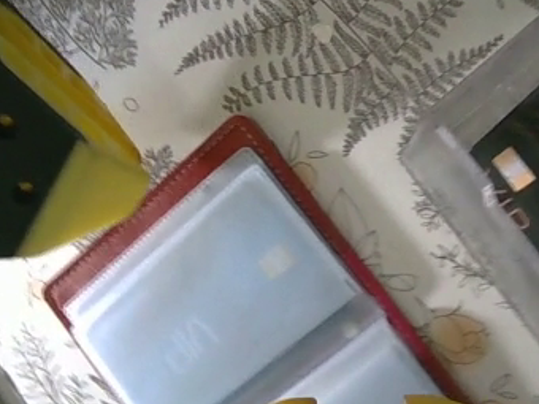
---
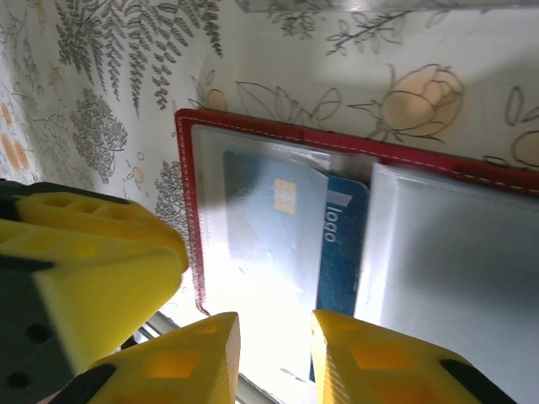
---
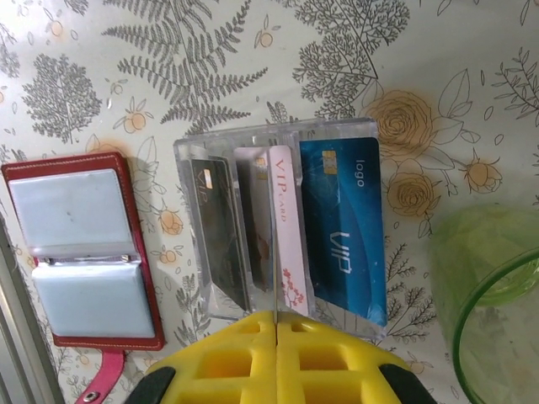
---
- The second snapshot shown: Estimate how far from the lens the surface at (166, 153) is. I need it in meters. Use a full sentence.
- The surface at (166, 153) lies at roughly 0.156 metres from the camera.
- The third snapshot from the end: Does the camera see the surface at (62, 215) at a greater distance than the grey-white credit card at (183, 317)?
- No.
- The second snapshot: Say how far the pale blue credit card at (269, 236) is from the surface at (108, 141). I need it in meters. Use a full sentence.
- The distance from the pale blue credit card at (269, 236) to the surface at (108, 141) is 0.125 metres.
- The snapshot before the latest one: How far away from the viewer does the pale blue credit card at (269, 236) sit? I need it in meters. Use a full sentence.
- The pale blue credit card at (269, 236) has a depth from the camera of 0.123 metres.
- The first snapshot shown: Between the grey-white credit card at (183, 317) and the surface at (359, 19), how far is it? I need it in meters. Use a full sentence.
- The Euclidean distance from the surface at (359, 19) to the grey-white credit card at (183, 317) measures 0.116 metres.
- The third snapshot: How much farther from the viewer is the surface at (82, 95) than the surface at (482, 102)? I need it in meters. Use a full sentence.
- Behind the surface at (482, 102), at a greater camera distance, sits the surface at (82, 95), by 0.049 metres.
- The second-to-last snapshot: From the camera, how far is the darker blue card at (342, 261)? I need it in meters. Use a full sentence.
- Measured from the camera, the darker blue card at (342, 261) is 0.105 metres away.
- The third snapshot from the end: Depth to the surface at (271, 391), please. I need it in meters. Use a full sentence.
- In camera coordinates, the surface at (271, 391) has a depth of 0.208 metres.
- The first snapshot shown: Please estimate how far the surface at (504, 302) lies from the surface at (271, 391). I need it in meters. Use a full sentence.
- A straight line from the surface at (504, 302) to the surface at (271, 391) would be 0.082 metres long.
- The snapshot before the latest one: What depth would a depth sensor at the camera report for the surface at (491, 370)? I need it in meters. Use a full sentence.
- The surface at (491, 370) is at a depth of 0.084 metres.
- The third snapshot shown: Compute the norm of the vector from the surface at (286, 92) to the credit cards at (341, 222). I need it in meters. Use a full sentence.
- The vector from the surface at (286, 92) to the credit cards at (341, 222) has a length of 0.089 metres.
